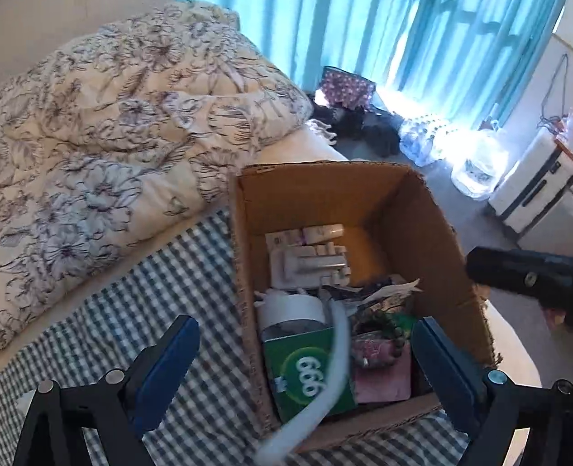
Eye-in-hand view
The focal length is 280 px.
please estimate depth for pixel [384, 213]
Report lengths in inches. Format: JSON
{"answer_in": 15.8}
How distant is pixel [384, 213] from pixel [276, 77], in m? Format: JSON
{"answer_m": 0.328}
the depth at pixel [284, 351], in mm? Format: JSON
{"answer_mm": 257}
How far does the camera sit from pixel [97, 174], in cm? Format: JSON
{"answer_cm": 37.0}
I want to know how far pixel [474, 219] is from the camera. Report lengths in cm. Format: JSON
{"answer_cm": 130.2}
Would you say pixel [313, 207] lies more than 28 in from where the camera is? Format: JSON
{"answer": false}
